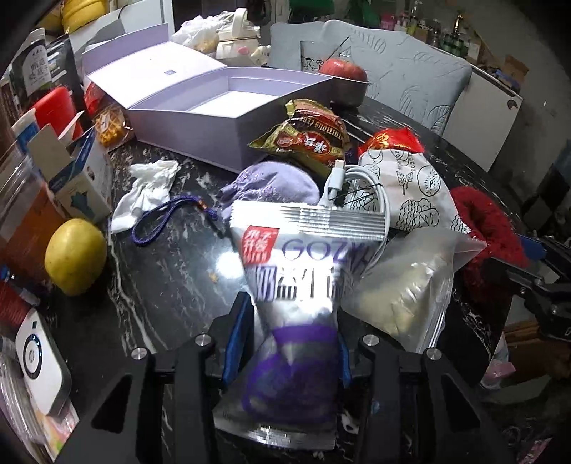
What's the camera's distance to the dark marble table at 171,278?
Approx. 0.135 m
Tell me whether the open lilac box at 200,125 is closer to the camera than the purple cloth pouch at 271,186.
No
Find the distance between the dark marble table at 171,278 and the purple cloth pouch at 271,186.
Approx. 0.093 m
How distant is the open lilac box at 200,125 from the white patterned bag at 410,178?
Approx. 0.186 m
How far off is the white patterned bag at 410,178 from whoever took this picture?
Approx. 0.140 m
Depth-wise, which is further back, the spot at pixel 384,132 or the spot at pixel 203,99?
The spot at pixel 203,99
